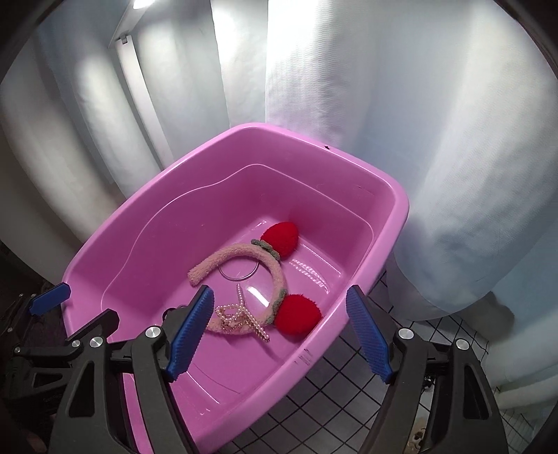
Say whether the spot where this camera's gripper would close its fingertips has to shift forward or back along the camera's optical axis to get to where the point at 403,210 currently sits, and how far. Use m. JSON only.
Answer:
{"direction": "forward", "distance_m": 0.042}

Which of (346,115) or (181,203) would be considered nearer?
(346,115)

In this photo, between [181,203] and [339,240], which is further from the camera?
[339,240]

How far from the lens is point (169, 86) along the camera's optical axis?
26.3cm

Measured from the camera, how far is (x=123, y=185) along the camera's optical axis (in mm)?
315

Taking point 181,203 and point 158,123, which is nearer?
point 181,203

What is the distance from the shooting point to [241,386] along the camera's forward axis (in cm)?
25.0

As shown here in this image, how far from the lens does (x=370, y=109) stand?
0.685ft

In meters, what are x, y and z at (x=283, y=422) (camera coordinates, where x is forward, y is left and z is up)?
(0.219, -0.004, -0.259)

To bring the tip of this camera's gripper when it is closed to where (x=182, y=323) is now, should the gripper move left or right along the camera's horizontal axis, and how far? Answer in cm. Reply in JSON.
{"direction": "left", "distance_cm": 4.1}

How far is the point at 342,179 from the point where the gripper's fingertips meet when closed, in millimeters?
163

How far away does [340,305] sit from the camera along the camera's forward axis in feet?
0.433

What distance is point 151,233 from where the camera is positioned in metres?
0.249

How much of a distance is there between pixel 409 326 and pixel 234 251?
31.5cm

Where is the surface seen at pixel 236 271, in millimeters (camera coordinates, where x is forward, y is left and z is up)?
(352, 73, -56)

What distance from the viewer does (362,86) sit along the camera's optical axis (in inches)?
6.80

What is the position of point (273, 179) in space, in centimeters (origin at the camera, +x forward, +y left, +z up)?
(32.0, 1.0, 9.0)

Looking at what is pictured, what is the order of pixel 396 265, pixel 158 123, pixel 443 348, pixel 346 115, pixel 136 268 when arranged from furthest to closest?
1. pixel 158 123
2. pixel 396 265
3. pixel 136 268
4. pixel 346 115
5. pixel 443 348

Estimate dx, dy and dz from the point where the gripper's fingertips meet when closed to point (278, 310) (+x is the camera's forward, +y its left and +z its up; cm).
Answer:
(14.9, 0.3, -6.1)

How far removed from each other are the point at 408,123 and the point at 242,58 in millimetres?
255

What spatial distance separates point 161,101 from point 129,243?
0.255 m

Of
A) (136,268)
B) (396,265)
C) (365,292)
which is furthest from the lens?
(396,265)

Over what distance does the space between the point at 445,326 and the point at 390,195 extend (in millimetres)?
275

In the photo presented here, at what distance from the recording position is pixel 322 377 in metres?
0.254

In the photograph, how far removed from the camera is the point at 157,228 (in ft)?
0.834

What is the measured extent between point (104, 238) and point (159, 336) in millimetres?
211

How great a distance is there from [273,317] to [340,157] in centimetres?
22.0
